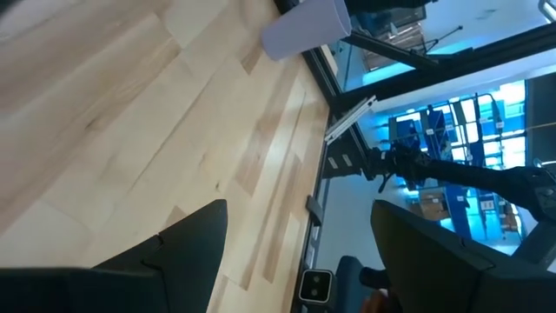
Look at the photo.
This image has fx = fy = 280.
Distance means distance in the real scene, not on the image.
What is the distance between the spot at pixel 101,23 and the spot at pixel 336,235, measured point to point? 104.6 inches.
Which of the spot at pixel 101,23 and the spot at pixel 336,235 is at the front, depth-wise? The spot at pixel 101,23.
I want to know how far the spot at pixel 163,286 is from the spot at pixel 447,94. 194.7 inches.
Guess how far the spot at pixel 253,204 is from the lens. 14.2 inches.
